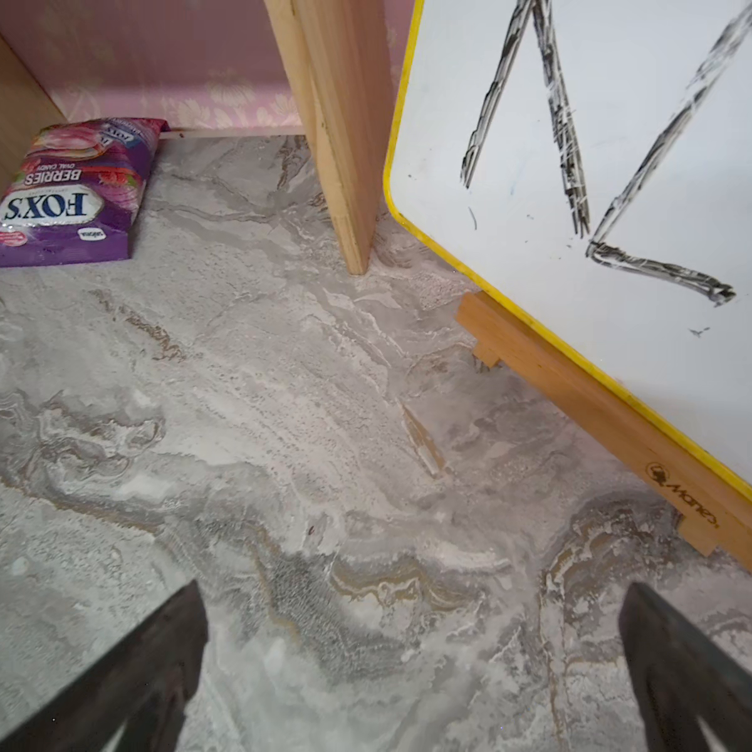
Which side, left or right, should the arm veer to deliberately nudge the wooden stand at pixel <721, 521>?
right
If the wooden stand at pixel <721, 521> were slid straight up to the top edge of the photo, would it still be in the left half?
no
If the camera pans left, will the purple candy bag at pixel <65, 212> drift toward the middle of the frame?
yes
